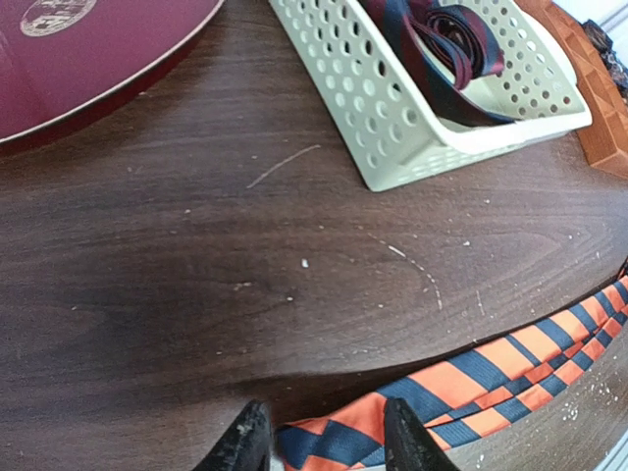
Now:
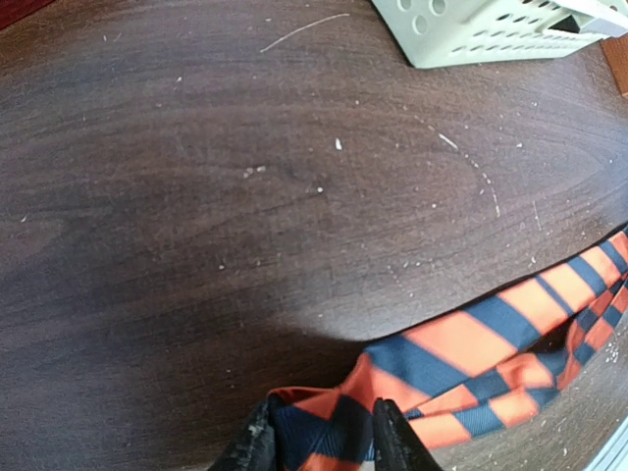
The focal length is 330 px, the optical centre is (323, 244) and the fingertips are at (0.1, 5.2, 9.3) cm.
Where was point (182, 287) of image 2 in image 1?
[191, 365]
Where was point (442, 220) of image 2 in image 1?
[387, 316]
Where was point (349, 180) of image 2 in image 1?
[312, 290]
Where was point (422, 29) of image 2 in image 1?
[374, 164]
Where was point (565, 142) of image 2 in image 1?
[517, 231]
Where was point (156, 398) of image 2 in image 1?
[170, 440]
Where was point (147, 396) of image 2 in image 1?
[163, 438]
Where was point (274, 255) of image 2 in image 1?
[255, 346]
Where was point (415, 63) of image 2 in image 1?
[372, 187]
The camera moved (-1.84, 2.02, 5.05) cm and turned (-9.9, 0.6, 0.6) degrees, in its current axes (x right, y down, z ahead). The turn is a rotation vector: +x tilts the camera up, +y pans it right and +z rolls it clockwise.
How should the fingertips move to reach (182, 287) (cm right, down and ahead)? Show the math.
In image 1: (191, 365)
Lens distortion: too large to triangulate
Depth ~ 10.9 cm
Right of the camera ~ -5.0 cm
Down from the camera ~ 1.5 cm
From the fingertips = (right, down, depth) - fingertips = (-5.0, 1.5, 10.9) - (0.1, 5.2, 9.3) = (-5.1, -3.7, 1.6) cm
Between the fingers? no
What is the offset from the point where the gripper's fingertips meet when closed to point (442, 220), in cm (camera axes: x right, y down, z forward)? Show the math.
In image 1: (387, 316)
Lens distortion: small
Without the rotation = (387, 316) rotated by (9.9, -0.6, -0.6) degrees = (382, 257)
Parallax in x = 382 - 442 = -60 px
Pixels from centre = 382 - 323 = 59 px
Depth = (focal length * move right - pixels from centre * move ahead) / parallax = (330 * (-1.84) - 59 * 5.05) / (-60) = (-607.2 - 297.95) / (-60) = -905.15 / (-60) = 15.1 cm
Right of the camera ~ 5.7 cm
Down from the camera ~ -1.2 cm
From the fingertips = (right, down, depth) - fingertips = (5.7, -1.2, 15.1) - (0.1, 5.2, 9.3) = (5.6, -6.4, 5.8) cm
Between the fingers? no
